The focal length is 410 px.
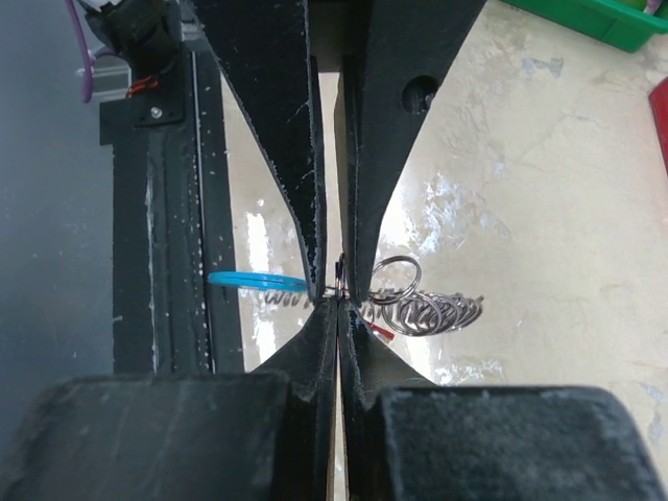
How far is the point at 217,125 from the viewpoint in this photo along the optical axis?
21.77 inches

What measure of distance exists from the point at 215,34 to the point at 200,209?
1.576ft

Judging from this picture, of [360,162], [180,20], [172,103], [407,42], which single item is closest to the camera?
[407,42]

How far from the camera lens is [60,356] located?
482 millimetres

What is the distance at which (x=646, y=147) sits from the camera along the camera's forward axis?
1.700ft

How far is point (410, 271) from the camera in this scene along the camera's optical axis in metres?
0.495

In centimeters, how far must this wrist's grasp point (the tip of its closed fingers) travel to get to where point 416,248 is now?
36.4

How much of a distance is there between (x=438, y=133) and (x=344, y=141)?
0.469 metres

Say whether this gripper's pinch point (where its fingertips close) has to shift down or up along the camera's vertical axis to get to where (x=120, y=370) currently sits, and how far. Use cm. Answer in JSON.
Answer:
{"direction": "down", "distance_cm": 11.4}

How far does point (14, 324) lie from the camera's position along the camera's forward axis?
494mm

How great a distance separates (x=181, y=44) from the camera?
0.579 m

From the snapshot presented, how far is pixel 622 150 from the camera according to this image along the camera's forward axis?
0.518 m

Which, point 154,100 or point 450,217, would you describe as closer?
point 450,217

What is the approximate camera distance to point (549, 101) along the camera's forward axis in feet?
1.767

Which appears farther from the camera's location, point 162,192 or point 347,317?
point 162,192

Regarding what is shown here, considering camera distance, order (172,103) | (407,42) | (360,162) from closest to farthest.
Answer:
1. (407,42)
2. (360,162)
3. (172,103)

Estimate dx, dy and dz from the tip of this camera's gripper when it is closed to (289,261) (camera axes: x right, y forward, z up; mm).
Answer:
(-63, 355, 12)

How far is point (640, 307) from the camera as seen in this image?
473mm

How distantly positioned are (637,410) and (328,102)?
52.1cm

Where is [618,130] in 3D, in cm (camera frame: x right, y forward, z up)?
(35.7, 52.5, 16.3)

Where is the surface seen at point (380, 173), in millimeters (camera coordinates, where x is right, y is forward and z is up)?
(10, 106, 21)

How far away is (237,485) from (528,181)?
1.818ft

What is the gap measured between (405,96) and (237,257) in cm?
44.5

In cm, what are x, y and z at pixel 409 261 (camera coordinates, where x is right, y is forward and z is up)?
(8.1, 49.4, -0.6)

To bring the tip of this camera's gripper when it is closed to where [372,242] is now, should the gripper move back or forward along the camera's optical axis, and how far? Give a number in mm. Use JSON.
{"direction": "back", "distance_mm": 25}
